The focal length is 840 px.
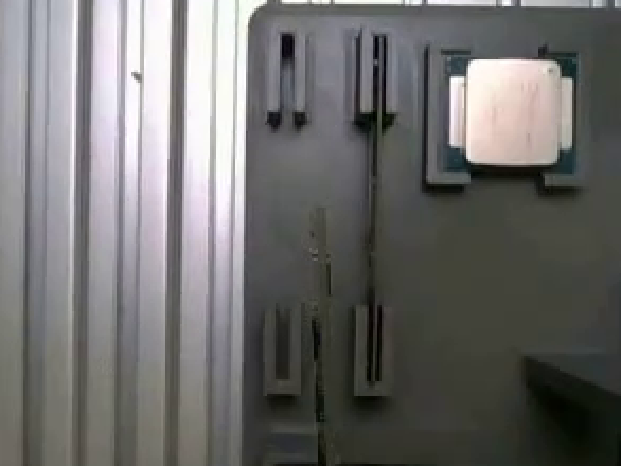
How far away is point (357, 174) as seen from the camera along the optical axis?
0.350 metres

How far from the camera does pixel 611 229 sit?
35.2cm

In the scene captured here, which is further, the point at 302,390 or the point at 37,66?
the point at 37,66

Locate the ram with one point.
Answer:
(323, 424)

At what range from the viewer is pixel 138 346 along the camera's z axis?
13.86 inches

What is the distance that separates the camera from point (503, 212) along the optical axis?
0.351 meters

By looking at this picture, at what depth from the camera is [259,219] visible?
0.349 m

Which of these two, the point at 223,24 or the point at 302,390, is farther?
the point at 223,24

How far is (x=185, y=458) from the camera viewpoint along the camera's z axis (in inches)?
13.79

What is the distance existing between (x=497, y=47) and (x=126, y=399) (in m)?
0.214

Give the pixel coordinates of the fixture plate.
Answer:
(482, 274)

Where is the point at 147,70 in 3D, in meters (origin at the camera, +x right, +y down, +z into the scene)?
(-0.070, -0.068, 0.358)

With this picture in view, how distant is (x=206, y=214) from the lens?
0.355 metres

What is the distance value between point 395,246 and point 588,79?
102 millimetres

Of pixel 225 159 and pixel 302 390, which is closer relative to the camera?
pixel 302 390

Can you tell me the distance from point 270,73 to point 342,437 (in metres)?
0.152

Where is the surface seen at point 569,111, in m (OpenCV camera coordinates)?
(0.102, -0.048, 0.342)

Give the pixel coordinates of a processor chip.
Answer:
(511, 117)

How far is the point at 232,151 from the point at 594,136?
150mm

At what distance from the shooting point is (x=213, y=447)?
0.350 metres
